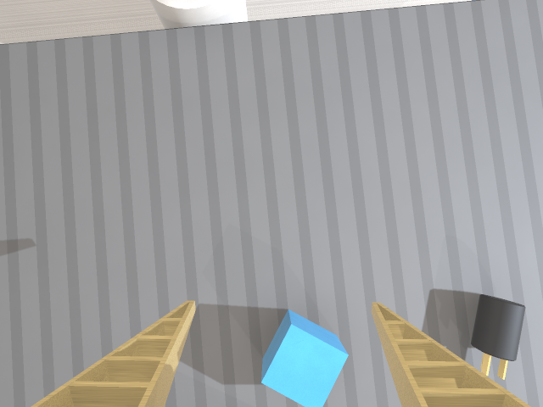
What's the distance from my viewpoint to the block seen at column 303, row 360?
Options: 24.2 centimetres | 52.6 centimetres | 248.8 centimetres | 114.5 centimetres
24.2 centimetres
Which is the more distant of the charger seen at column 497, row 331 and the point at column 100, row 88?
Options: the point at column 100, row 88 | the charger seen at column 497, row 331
the point at column 100, row 88
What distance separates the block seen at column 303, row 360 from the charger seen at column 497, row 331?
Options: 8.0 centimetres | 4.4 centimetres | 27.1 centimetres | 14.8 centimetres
14.8 centimetres
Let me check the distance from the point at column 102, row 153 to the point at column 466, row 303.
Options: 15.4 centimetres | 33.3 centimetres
33.3 centimetres
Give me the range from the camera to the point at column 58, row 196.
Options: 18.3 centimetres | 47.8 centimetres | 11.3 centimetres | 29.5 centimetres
29.5 centimetres
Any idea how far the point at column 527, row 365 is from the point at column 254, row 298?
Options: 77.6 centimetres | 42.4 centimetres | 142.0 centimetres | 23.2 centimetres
23.2 centimetres
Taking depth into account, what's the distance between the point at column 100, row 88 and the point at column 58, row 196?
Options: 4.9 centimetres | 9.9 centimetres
9.9 centimetres
